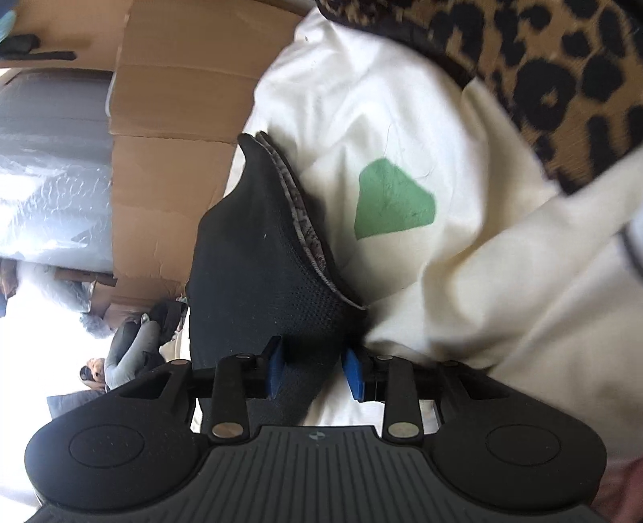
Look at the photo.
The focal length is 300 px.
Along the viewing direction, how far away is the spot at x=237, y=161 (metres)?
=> Looks like 0.373 metres.
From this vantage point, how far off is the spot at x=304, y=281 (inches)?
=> About 4.6 inches from the camera.
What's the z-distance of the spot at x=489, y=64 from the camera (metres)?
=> It's 0.074 metres away.
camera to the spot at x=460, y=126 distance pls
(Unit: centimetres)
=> Depth: 8.9 centimetres.
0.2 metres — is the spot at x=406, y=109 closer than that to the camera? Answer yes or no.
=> yes
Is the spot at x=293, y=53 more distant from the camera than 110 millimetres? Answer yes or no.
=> yes
